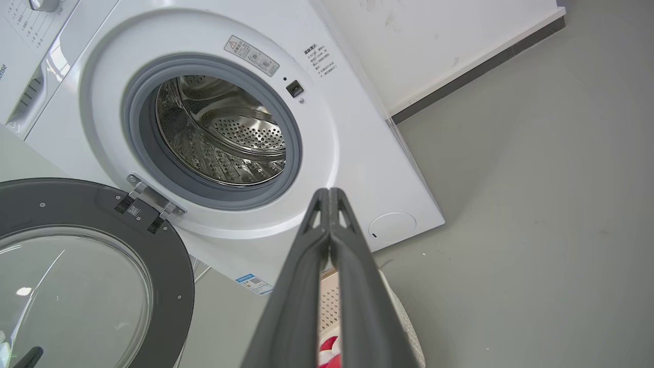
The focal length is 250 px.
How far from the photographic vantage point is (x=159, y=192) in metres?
0.572

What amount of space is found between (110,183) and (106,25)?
321 mm

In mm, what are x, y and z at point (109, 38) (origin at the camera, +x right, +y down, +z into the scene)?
(-327, -219, 371)

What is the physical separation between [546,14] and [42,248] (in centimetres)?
146.7

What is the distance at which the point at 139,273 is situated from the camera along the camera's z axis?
49.2 cm

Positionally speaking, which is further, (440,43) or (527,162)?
(440,43)

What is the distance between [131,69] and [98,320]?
1.441 feet

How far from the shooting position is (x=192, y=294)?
1.845 ft

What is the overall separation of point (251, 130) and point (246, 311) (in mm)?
626

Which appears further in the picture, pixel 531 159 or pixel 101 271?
pixel 531 159

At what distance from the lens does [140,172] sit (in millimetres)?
540

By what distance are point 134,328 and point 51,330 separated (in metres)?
0.124

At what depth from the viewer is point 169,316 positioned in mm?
512

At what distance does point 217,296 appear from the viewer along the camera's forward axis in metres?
1.038

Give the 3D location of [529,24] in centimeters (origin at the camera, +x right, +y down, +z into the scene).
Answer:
(71.0, -54.4, 84.0)

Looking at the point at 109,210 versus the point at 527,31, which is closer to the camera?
the point at 109,210

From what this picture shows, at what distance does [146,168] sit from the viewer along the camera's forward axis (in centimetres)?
53.2

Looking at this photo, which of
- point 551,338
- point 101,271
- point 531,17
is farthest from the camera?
point 531,17

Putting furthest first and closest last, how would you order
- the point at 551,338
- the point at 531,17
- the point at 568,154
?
the point at 531,17
the point at 568,154
the point at 551,338

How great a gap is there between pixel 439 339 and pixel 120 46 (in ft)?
2.473

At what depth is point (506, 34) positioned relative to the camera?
33.84 inches

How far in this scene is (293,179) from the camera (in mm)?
540

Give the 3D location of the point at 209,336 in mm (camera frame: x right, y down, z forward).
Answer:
(-416, 561, 903)
